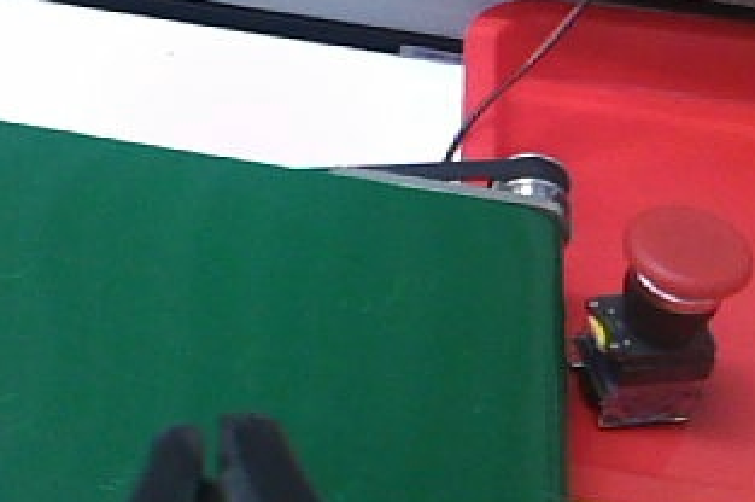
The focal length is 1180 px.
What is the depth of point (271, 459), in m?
0.102
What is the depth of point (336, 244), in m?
0.372
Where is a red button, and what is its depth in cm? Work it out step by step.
Location: (686, 254)
Endpoints: (625, 255), (751, 255)
Apparent span = 751 - 625 = 126 px
Physical span ~ 3.7 cm
Depth = focal length * physical span / apparent span = 1180 * 3.7 / 126 = 34.7 cm
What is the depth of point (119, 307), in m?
0.351
